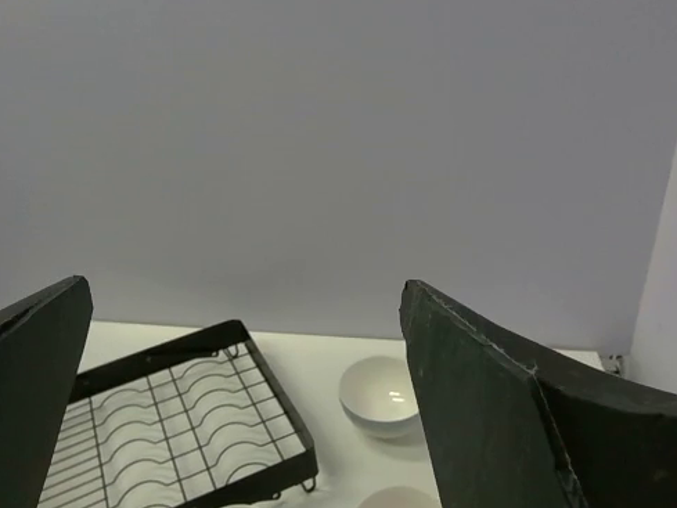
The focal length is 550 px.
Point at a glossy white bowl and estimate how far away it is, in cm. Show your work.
Location: (378, 399)
Edge pixels: (368, 359), (387, 437)
Size in the image = √((387 - 368)² + (437 - 359)²) = 80 px
Real size ≈ 10.7 cm
Distance = focal length × real size / size in the image = 550 × 10.7 / 80 = 73.6 cm
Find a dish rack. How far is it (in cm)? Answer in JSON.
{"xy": [184, 429], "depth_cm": 73.7}
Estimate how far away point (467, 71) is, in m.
0.621
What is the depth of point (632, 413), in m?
0.060
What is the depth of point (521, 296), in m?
0.749
